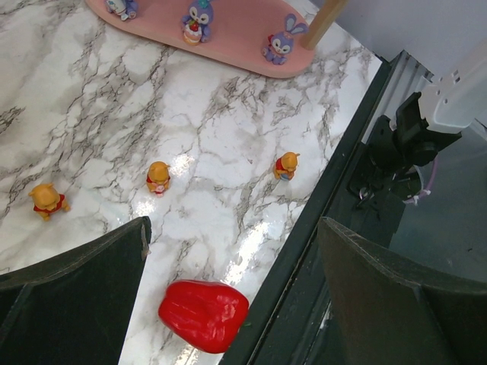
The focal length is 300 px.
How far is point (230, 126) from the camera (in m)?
0.462
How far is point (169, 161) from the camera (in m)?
0.410
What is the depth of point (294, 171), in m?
0.477
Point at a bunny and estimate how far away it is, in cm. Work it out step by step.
Pixel: (281, 43)
Edges: (268, 60), (295, 24)
Span in the image = √((295 - 268)² + (60 - 24)²) = 45 px
Physical span ≈ 7.1 cm
Distance = focal length × physical span / span in the image = 300 × 7.1 / 45 = 47.3 cm
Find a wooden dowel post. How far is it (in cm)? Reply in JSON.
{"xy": [329, 13], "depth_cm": 47.2}
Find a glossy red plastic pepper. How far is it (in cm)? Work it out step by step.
Pixel: (205, 312)
Edges: (166, 293), (238, 329)
Span in the image = √((238 - 166)² + (329 - 293)²) = 80 px
Physical span ≈ 8.5 cm
Distance = focal length × physical span / span in the image = 300 × 8.5 / 80 = 31.9 cm
